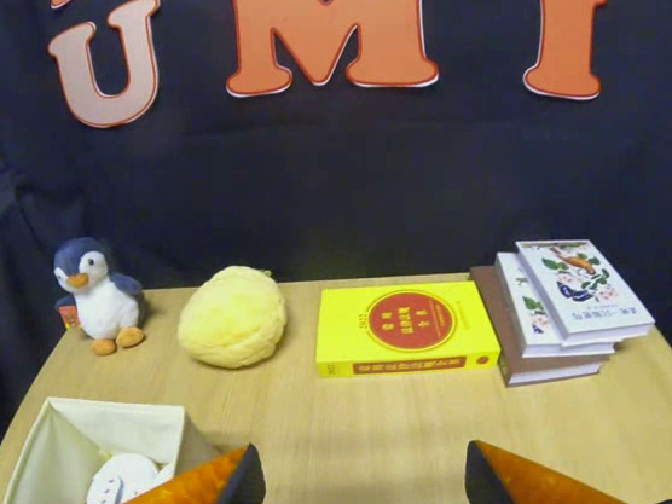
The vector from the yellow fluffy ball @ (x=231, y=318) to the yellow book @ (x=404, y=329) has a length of 10 inches.
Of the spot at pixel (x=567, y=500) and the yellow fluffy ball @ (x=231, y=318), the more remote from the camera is the yellow fluffy ball @ (x=231, y=318).
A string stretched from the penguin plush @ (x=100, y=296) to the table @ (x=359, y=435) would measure 19 inches.
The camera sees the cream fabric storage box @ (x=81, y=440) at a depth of 14 inches.
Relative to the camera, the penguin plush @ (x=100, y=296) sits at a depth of 23 inches.
